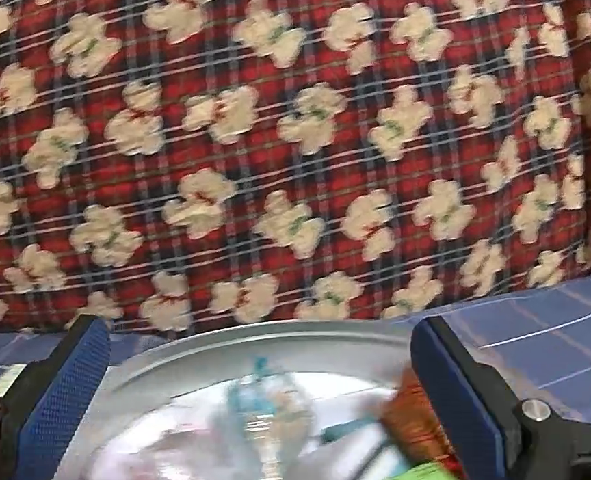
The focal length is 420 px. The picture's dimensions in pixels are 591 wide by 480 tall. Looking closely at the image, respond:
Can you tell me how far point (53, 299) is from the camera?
16.93 inches

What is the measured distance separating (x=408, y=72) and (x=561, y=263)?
35.2 centimetres

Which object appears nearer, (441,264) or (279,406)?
(279,406)

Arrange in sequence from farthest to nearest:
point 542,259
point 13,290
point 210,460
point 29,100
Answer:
1. point 542,259
2. point 13,290
3. point 29,100
4. point 210,460

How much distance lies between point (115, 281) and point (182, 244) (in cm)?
9.0

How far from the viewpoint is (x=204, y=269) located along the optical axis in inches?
17.89

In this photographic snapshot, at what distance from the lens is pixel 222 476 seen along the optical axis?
17.0cm

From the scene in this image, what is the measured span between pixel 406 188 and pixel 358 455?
0.344m

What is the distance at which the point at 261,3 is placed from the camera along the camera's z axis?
15.53 inches

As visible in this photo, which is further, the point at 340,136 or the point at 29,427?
the point at 340,136

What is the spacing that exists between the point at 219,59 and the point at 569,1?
50.8 cm

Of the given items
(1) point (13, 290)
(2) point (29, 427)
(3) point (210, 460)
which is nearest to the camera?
(2) point (29, 427)

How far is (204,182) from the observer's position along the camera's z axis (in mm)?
427

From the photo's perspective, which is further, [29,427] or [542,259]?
[542,259]

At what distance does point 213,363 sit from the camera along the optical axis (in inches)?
12.45

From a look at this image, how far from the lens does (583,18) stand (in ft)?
1.412

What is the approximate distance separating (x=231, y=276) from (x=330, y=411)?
0.210 metres

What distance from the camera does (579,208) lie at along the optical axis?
1.675 feet

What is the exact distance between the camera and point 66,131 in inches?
15.07

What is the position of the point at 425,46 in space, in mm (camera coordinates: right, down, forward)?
(159, -224, 442)

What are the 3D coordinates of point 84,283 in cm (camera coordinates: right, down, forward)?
(-23.7, 5.3, 43.1)

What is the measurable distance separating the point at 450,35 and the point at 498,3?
8.9 centimetres

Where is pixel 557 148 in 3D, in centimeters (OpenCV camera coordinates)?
(35.8, -11.4, 48.1)
